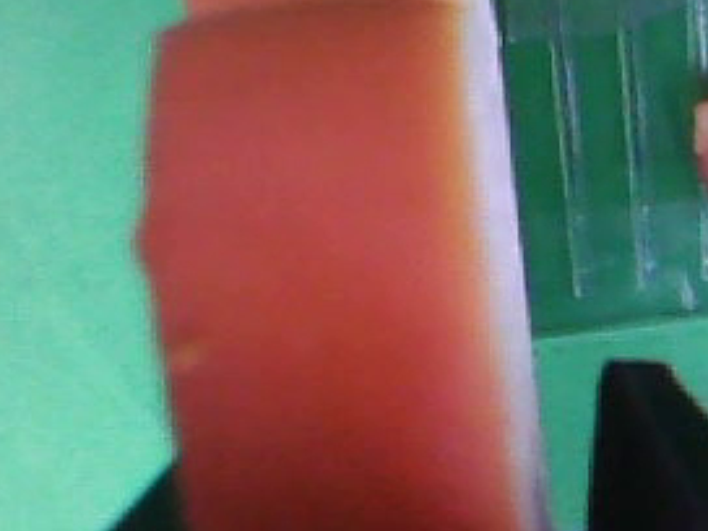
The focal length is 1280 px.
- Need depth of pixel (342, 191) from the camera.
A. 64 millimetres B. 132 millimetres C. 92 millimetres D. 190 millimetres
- A.
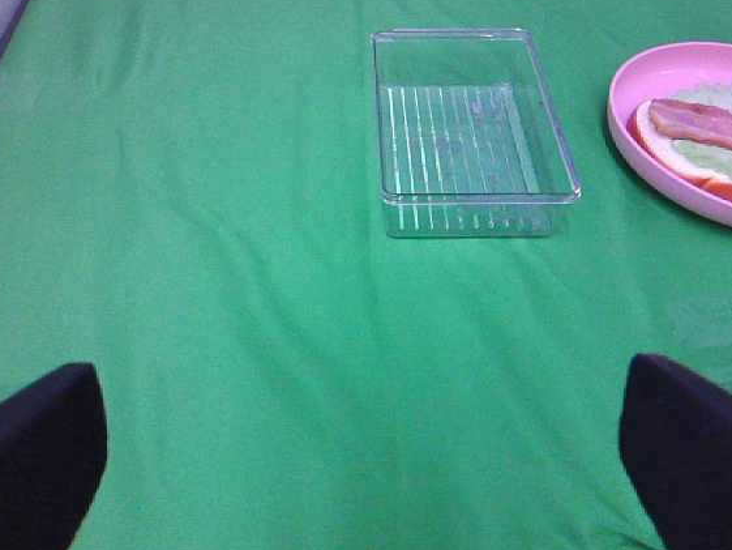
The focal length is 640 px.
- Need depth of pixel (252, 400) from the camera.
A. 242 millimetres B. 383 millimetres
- B.
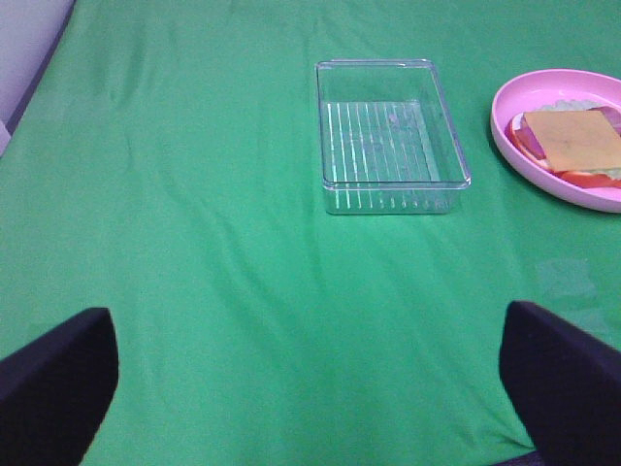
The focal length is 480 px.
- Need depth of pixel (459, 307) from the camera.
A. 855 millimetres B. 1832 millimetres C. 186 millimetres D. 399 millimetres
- D.
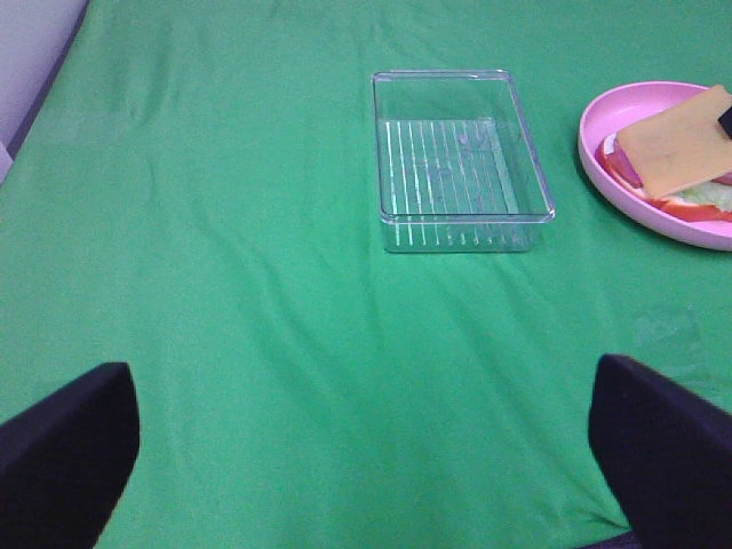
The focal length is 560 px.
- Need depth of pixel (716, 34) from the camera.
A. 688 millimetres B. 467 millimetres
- A.
